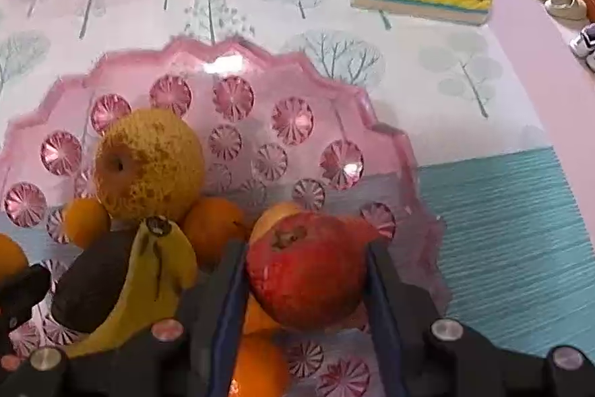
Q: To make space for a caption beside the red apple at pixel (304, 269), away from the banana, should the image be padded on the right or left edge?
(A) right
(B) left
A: (A) right
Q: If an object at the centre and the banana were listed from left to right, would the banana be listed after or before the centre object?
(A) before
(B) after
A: (A) before
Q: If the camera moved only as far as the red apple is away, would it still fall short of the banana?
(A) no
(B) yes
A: (B) yes
